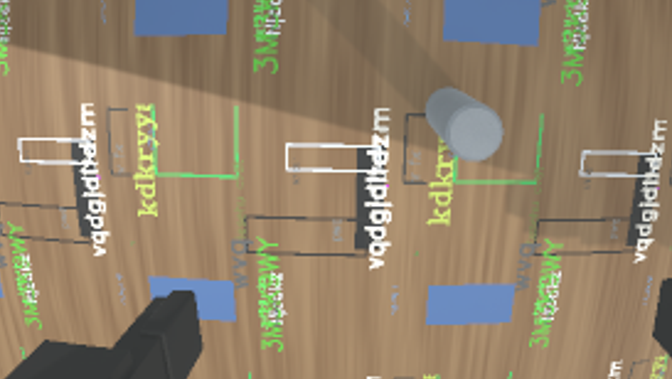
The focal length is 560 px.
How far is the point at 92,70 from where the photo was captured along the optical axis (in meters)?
0.282

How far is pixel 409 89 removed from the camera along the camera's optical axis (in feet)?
0.923

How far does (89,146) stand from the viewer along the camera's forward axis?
0.965 ft

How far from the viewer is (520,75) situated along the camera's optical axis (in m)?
0.277

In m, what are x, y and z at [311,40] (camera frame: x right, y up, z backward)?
(-0.013, 0.075, -0.276)

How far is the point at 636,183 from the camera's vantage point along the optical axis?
0.958 ft

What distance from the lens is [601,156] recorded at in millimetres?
288

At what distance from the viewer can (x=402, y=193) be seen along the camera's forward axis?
29.7cm

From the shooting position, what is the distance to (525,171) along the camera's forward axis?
0.292m
